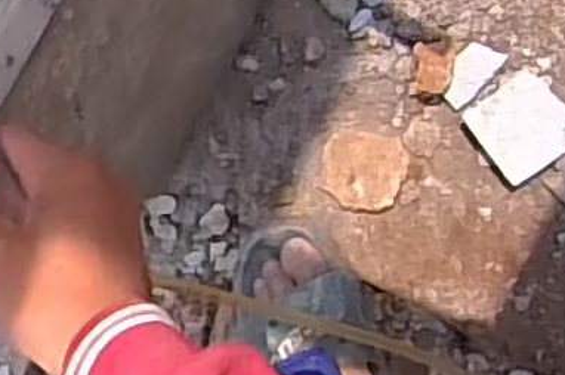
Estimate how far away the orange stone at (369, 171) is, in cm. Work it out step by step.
Opposite edges: (318, 171), (408, 171)
True size ≈ 7.3 cm
Size in pixels = 408 - 318 = 90 px
Focal length ≈ 950 px
Depth = focal length · true size / size in pixels = 950 · 7.3 / 90 = 77.1 cm
